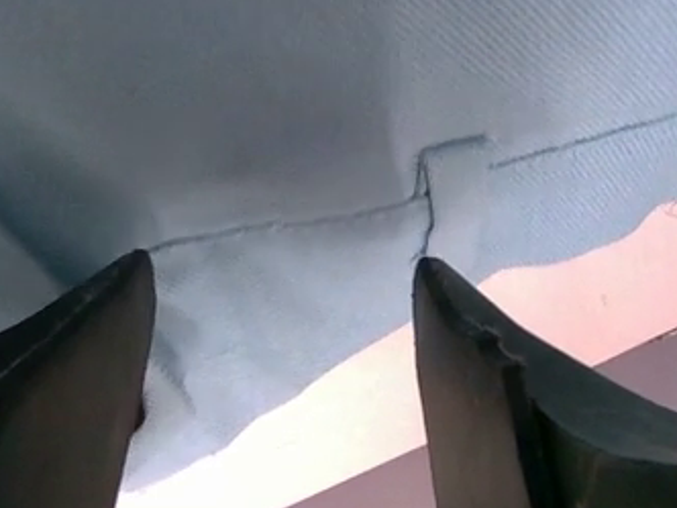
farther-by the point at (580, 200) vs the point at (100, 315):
60 millimeters.
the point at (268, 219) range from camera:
162 millimeters.
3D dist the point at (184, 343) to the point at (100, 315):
65 millimeters.
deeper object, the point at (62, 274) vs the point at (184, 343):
The point at (184, 343).
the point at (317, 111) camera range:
133 millimeters.
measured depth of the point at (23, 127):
125 millimeters.
